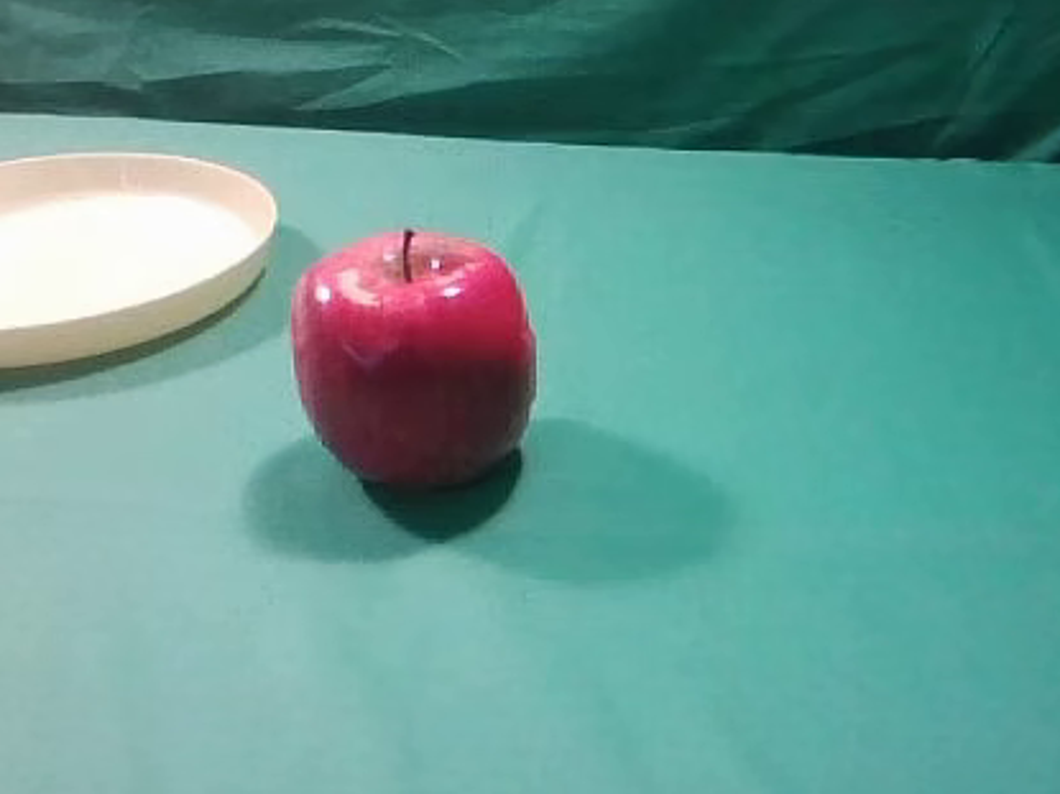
1. If the robot kept only the left half of the image, would the part of the yellow plate at pixel (72, 246) still be visible?
Yes.
2. Which way should the yellow plate at pixel (72, 246) slide to reach the farther side edge of the photo, left or right?
Right.
